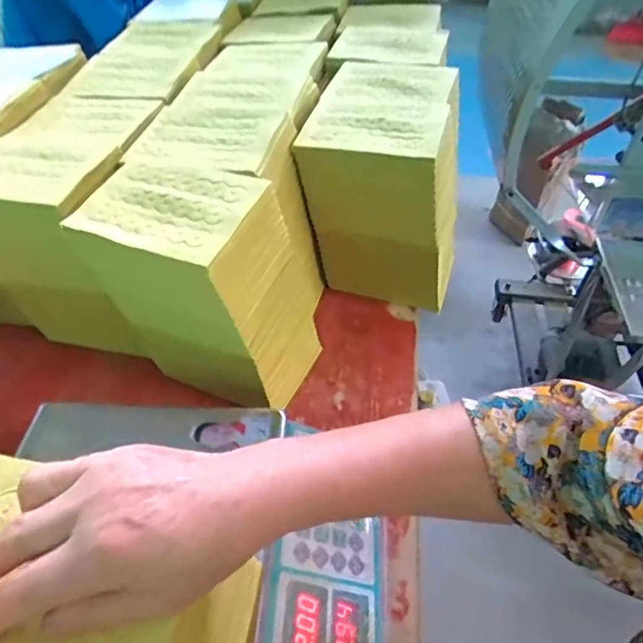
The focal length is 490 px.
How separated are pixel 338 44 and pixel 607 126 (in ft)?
2.818

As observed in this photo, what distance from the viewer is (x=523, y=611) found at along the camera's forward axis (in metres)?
1.083

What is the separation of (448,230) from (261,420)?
1.211 feet

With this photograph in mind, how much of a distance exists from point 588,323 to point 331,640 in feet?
5.047

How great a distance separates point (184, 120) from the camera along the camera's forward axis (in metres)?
0.560

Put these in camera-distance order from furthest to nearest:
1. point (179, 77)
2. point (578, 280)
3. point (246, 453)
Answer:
1. point (578, 280)
2. point (179, 77)
3. point (246, 453)

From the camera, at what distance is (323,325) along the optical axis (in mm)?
645

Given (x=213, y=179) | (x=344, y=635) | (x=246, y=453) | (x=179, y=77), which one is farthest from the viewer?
(x=179, y=77)

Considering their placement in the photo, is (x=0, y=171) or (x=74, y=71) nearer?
(x=0, y=171)

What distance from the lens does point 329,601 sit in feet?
1.254

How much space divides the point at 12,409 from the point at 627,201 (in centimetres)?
137.8

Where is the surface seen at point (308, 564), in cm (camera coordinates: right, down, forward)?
(-1.0, 19.5, 39.2)

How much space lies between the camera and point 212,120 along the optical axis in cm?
55.3

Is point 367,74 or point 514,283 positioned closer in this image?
point 367,74

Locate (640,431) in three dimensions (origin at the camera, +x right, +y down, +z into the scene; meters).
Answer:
(0.190, 0.065, 0.291)

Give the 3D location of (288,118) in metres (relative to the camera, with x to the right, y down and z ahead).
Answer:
(-0.036, -0.227, 0.544)

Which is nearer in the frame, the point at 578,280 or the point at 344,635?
the point at 344,635

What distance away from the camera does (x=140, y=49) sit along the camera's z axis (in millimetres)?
722

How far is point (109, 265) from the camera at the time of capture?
17.99 inches

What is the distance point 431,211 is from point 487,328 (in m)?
1.331

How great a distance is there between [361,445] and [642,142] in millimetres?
1217

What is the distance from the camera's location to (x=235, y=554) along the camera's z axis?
243 millimetres

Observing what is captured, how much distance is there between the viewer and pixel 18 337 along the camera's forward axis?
2.093 ft
